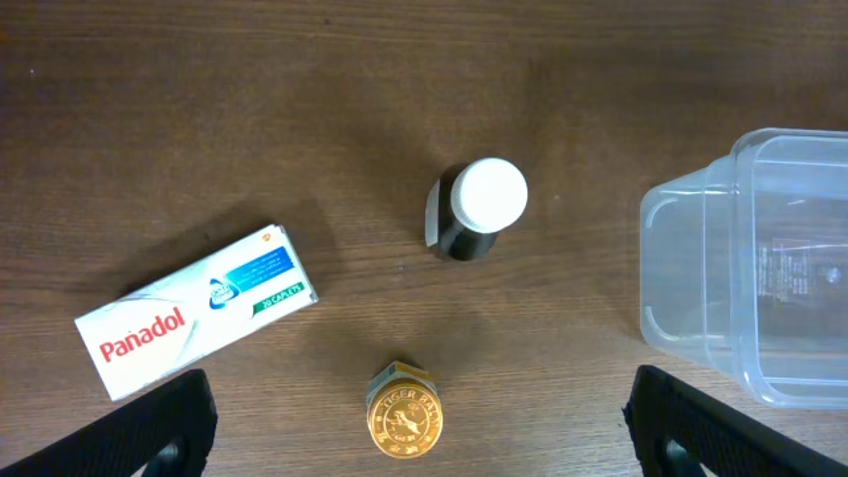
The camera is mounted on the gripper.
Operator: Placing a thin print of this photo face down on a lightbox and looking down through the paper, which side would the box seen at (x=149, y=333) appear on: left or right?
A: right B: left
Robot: A
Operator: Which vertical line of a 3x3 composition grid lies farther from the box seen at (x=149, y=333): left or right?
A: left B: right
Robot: B
